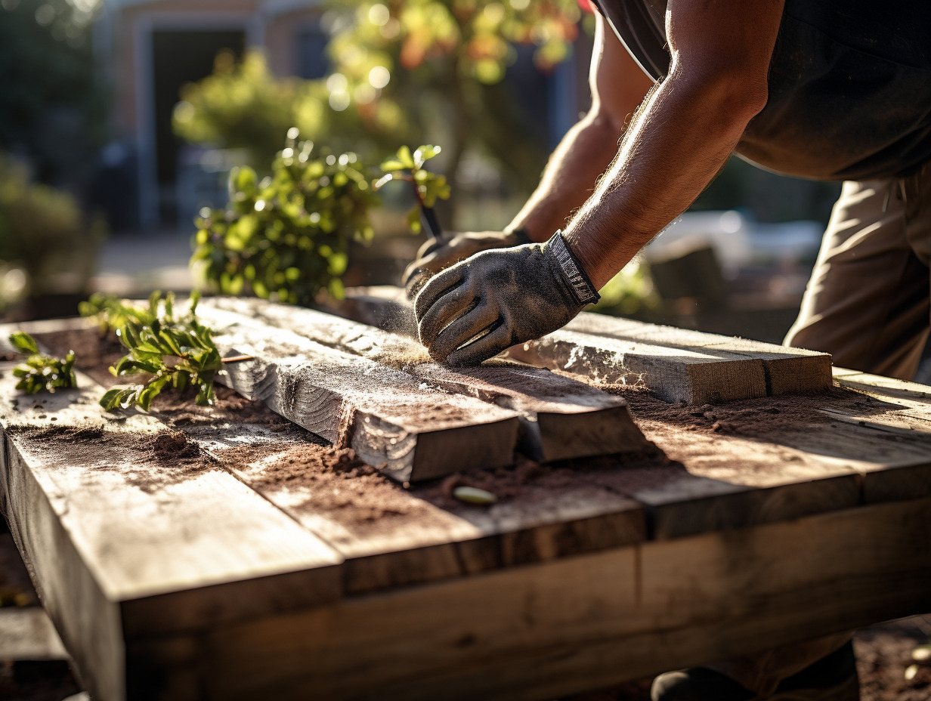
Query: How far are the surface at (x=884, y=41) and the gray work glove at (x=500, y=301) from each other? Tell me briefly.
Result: About 52.3 centimeters.
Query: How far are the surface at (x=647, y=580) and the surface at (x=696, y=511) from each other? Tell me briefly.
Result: About 6.5 centimeters.
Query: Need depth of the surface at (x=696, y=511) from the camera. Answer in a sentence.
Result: The surface at (x=696, y=511) sits about 104.8 centimeters away.
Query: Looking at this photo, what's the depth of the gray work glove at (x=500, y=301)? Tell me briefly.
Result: Roughly 129.8 centimeters from the viewpoint.
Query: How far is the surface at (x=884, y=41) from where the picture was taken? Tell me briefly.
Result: Roughly 145.0 centimeters.
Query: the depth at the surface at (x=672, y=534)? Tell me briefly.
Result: Roughly 104.5 centimeters.
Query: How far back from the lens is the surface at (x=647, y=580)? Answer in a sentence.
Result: The surface at (x=647, y=580) sits about 104.8 centimeters away.
